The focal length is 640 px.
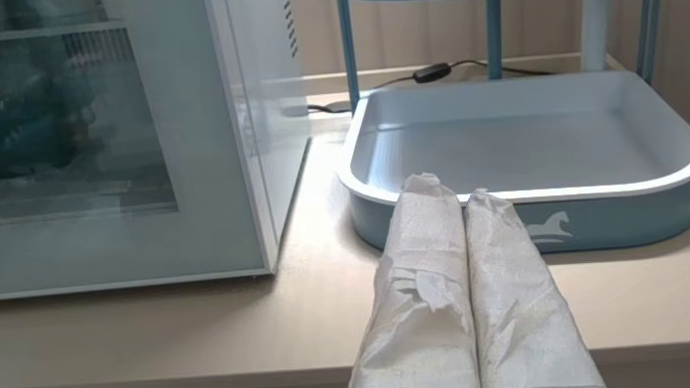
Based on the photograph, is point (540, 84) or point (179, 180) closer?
point (179, 180)

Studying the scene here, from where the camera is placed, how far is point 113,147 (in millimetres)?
515

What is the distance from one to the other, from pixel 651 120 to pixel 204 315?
20.82 inches

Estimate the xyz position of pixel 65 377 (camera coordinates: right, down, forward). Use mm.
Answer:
(-204, 136, 483)

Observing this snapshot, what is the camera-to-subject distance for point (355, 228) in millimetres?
610

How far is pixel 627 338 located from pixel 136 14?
0.412 meters

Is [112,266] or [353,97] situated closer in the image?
[112,266]

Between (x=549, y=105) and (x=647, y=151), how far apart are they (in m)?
0.177

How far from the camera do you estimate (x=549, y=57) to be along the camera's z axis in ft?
3.171

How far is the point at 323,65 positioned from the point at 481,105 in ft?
1.043

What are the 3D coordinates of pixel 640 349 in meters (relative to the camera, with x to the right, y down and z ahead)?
(0.211, 0.110, 0.434)

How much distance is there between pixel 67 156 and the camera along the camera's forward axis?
1.711ft

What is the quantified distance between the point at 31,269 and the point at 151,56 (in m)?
0.223

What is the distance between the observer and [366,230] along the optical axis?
23.19 inches

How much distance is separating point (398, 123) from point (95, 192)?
43.6 cm

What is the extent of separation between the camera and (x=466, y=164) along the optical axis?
746 millimetres

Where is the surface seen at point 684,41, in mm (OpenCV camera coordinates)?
(550, -247, 1021)

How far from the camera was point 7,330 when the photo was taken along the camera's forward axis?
0.545 metres

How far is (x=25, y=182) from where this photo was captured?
0.533 meters

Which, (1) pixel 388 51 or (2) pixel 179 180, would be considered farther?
(1) pixel 388 51

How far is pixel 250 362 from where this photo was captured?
467 millimetres

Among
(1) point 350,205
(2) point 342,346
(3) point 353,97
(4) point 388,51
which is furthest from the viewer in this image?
(4) point 388,51

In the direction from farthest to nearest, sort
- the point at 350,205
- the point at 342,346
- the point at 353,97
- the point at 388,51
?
the point at 388,51 → the point at 353,97 → the point at 350,205 → the point at 342,346
